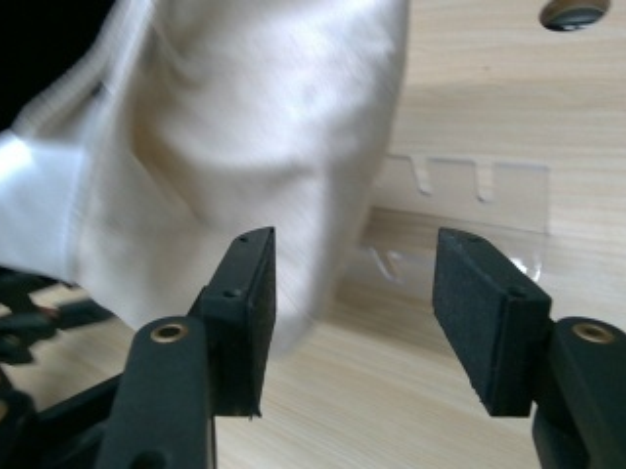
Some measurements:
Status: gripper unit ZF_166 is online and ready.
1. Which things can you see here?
I can see cream-coloured fabric, a clear slotted plastic piece, a pale wood-grain surface and black gripper fingers.
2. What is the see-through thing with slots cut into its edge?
It looks like a clear plastic rack or holder with notches along its edge.
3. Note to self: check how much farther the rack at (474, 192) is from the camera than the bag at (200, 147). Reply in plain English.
Approximately 114 millimetres.
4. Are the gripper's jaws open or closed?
The jaws are open, with a gap between them.
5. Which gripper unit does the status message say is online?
The status message says unit ZF_166 is online.
